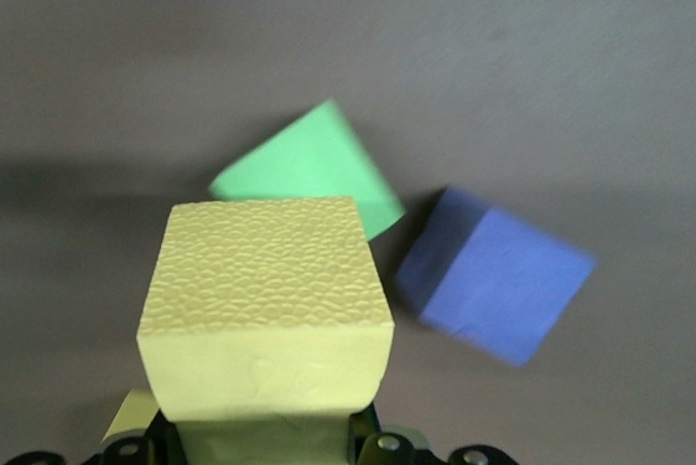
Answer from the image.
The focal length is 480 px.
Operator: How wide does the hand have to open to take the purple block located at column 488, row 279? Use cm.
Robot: It measures about 7.7 centimeters.
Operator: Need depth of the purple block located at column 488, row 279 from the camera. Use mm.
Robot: Looks like 215 millimeters.
